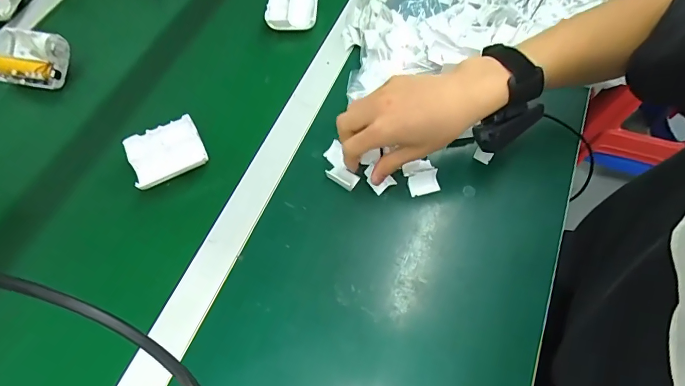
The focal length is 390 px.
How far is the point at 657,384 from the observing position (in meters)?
0.260

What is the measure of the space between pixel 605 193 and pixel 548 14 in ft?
3.113

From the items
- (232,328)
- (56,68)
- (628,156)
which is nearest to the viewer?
(232,328)

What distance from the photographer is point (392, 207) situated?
42.0 centimetres

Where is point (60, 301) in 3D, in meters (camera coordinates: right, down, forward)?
(-0.140, 0.054, 0.193)

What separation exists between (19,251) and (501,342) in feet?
2.232

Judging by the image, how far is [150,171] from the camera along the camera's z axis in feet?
1.401

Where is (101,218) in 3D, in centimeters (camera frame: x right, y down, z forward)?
(-39.9, 4.1, 64.4)

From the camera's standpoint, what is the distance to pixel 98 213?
0.640 meters

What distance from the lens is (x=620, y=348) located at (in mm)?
286

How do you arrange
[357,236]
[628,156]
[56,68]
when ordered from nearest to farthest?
[357,236]
[56,68]
[628,156]

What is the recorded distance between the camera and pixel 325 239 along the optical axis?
1.337 ft

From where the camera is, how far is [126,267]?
0.656m

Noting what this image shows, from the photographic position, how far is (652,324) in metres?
0.254

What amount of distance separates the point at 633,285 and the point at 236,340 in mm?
325

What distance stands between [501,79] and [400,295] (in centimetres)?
21.9

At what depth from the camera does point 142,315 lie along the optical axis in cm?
65.8

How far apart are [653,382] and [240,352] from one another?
0.324m

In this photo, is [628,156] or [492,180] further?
[628,156]

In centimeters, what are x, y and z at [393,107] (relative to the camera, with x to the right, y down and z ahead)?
(4.8, -8.1, 36.8)

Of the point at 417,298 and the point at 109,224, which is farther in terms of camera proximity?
the point at 109,224

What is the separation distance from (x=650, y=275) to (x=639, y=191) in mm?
65

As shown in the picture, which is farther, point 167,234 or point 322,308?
point 167,234
